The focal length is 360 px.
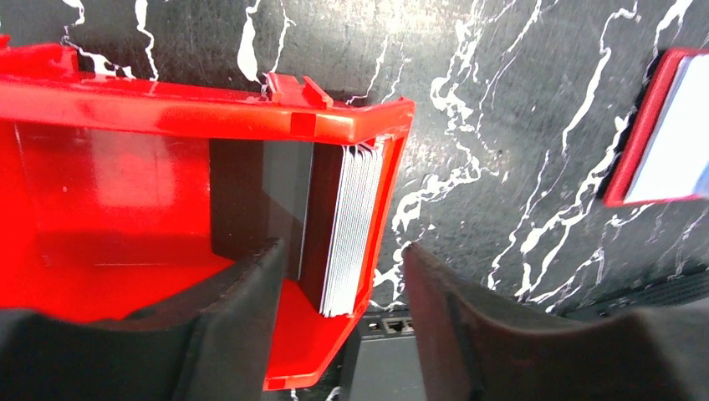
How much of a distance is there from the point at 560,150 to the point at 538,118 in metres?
0.032

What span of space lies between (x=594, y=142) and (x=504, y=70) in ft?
0.297

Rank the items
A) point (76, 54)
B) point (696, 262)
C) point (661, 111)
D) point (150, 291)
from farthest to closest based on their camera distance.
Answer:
point (696, 262) → point (661, 111) → point (150, 291) → point (76, 54)

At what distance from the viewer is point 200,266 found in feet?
0.661

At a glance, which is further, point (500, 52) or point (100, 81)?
point (500, 52)

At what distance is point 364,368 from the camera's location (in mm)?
244

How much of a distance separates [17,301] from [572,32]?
30.0 cm

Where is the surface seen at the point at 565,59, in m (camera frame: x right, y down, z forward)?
(0.123, -0.082, 0.202)

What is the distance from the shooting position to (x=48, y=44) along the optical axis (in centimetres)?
13.8

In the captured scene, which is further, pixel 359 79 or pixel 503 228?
pixel 503 228

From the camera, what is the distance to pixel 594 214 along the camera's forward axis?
0.265m

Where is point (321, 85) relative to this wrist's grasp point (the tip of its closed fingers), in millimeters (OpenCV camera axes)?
(-11, -76, 29)

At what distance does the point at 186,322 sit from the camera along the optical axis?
0.065m

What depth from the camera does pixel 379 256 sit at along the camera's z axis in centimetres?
23.6

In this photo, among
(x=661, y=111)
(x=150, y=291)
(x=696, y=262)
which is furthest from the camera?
(x=696, y=262)

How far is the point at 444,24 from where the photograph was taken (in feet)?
0.585

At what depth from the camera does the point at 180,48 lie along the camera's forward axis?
0.514 feet

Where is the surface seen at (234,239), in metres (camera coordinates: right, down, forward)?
(-0.060, 0.019, 0.193)

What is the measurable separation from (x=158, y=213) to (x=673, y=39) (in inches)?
12.19

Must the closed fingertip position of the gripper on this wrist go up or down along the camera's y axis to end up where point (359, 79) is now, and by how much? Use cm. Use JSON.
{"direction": "up", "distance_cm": 8.0}

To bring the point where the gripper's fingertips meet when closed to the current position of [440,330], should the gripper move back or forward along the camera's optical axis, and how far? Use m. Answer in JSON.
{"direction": "back", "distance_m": 0.057}

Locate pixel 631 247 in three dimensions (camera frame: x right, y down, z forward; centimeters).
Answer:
(23.3, 3.6, 29.3)

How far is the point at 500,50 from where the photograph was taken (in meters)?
0.191

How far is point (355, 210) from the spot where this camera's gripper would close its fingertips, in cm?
2.1

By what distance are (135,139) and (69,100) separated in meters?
0.086

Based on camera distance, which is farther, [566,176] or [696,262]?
[696,262]
